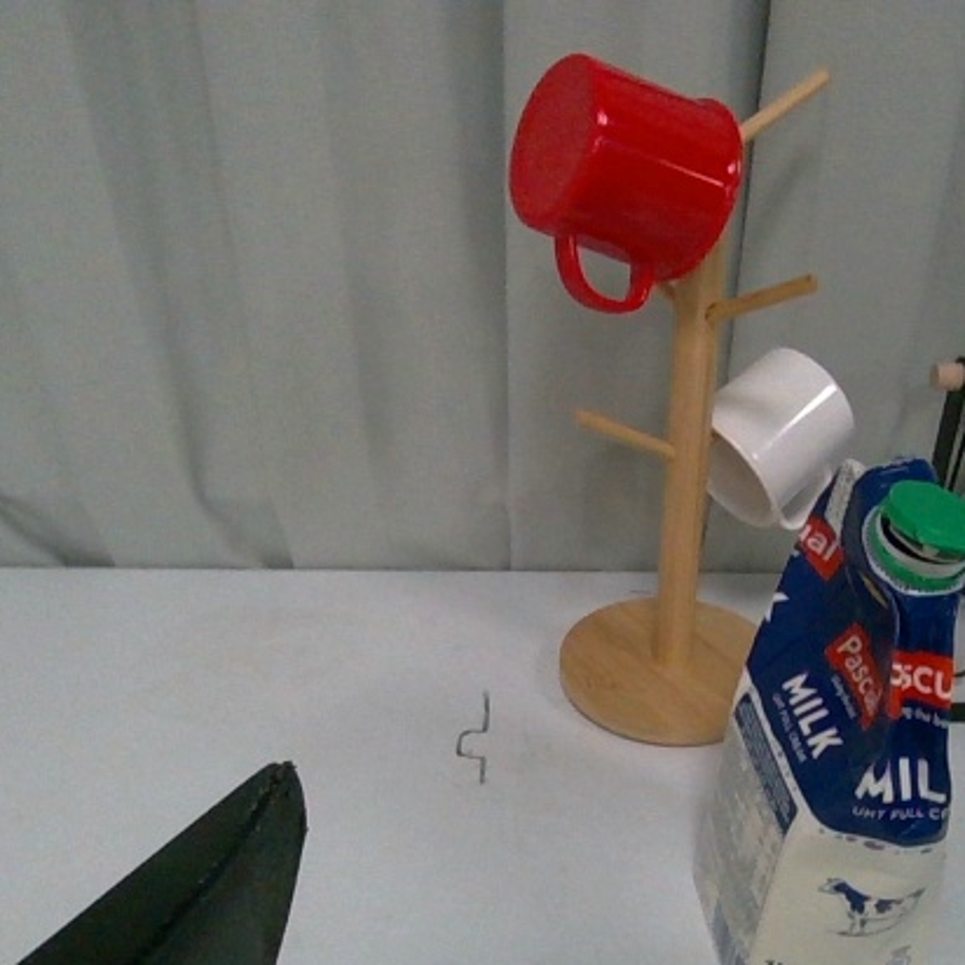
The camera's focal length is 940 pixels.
Operator: Homework: in the wrist camera image, how far above or below the gripper axis is the cup seen at column 626, row 169 in meters?
Robot: 0.03 up
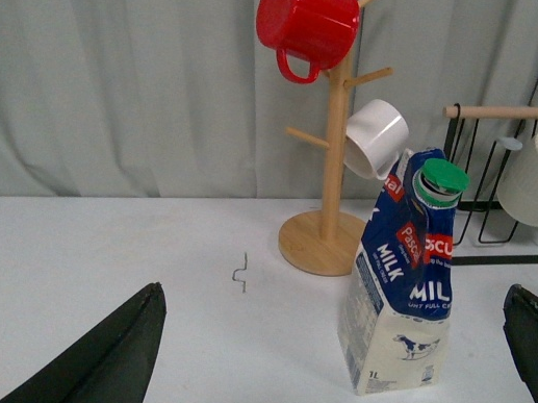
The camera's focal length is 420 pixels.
Operator: Homework: in the wrist camera image, how far above or below the gripper axis is the cup seen at column 306, row 17 in meters?
Robot: 0.03 up
